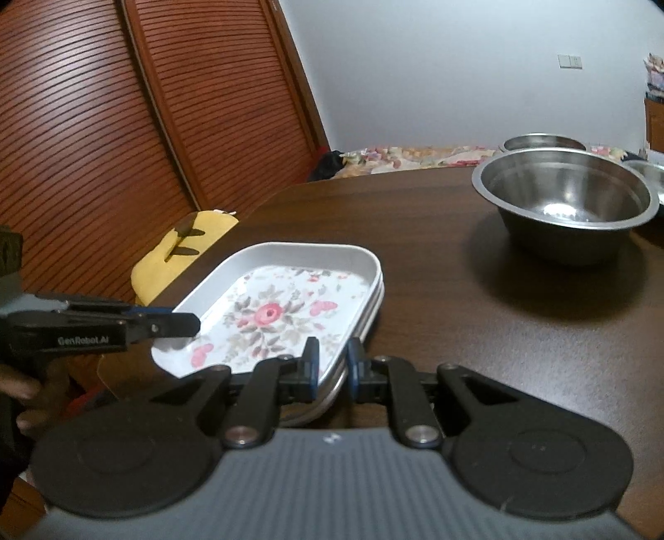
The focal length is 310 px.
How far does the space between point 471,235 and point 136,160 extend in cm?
87.8

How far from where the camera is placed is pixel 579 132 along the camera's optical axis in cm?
134.9

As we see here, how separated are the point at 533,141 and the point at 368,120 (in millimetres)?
1957

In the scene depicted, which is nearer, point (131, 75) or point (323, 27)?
point (131, 75)

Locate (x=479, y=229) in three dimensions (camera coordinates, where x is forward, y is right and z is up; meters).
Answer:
(0.268, 0.138, 0.042)

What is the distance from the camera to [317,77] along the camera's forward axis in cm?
198.6

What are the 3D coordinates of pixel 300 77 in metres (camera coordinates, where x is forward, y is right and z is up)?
(1.210, -0.153, 0.907)

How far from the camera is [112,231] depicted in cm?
67.4

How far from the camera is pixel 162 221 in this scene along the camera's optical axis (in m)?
0.811

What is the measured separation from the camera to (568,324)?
0.151 meters

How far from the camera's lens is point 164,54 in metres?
0.675

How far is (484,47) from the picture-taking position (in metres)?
1.347

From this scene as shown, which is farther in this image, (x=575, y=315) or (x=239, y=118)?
(x=239, y=118)

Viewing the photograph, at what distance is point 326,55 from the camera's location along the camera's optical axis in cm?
183.4

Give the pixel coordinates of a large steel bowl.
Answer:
(565, 203)

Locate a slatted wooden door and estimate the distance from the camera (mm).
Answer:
[125, 124], 654 mm

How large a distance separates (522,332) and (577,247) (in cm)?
6.9

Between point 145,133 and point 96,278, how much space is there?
44.3 cm

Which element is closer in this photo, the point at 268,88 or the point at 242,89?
the point at 242,89
